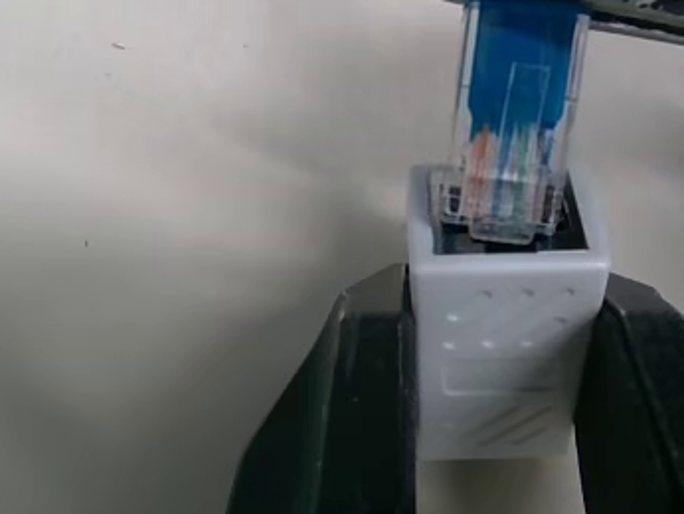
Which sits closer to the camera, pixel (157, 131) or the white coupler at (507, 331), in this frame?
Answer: The white coupler at (507, 331)
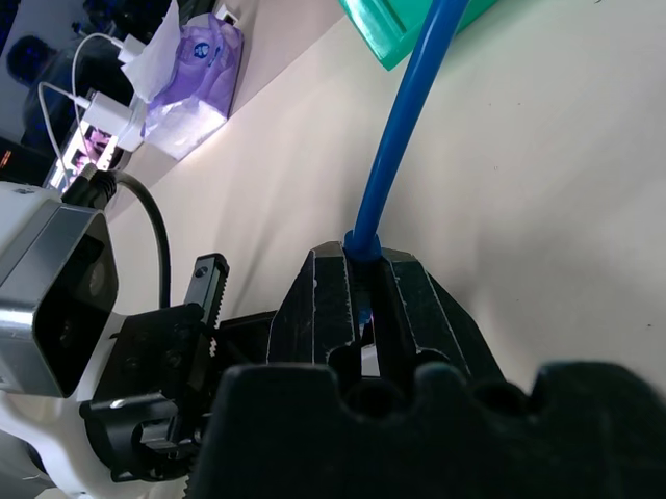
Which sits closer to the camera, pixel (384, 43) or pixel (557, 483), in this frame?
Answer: Pixel (557, 483)
